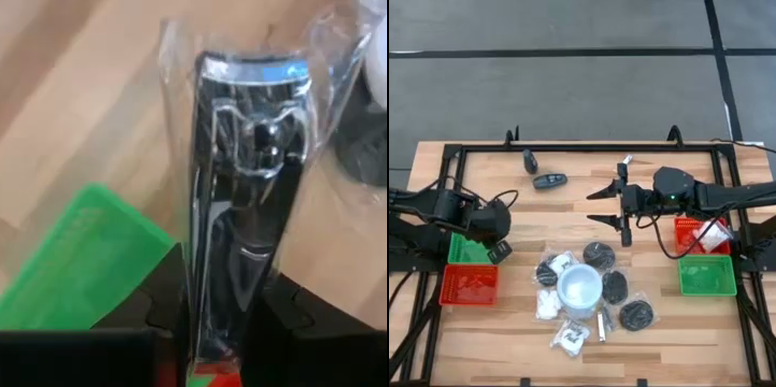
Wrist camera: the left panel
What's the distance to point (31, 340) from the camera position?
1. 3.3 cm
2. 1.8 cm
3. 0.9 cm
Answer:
1. 3.3 cm
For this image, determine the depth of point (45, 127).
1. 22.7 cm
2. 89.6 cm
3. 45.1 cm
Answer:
1. 22.7 cm
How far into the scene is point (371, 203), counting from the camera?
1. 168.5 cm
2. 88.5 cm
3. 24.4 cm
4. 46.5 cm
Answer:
3. 24.4 cm
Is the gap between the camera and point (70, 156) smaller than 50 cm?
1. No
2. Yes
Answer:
2. Yes
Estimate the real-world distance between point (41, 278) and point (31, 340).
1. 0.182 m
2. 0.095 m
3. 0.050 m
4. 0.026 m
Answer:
1. 0.182 m
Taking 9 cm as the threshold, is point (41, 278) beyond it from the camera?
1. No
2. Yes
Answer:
2. Yes
